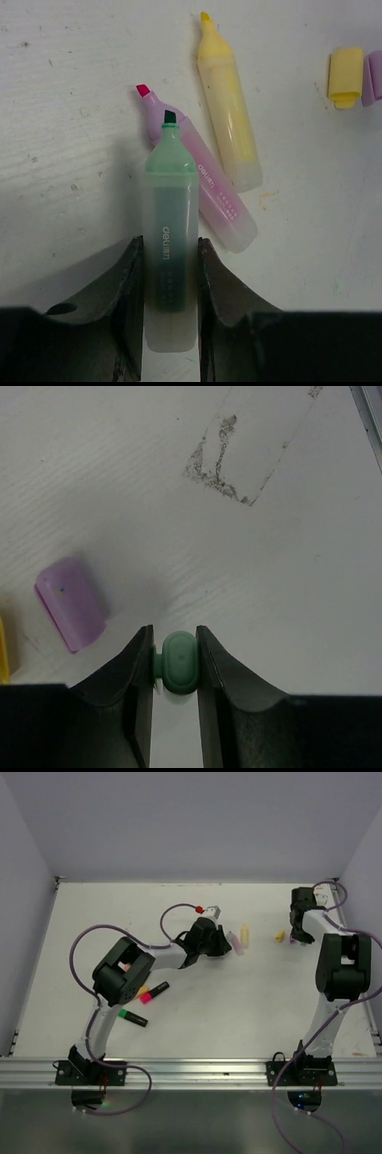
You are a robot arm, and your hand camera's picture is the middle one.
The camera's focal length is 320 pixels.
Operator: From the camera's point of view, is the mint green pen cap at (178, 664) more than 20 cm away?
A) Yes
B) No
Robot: B
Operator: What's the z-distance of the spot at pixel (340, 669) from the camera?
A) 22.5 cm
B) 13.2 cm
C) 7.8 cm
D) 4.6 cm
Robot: A
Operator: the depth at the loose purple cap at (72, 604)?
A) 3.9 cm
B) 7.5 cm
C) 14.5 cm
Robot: C
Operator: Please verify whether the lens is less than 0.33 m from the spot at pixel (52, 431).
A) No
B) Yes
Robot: B
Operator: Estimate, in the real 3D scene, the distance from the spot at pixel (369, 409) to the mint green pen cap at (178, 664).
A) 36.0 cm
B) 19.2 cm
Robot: B
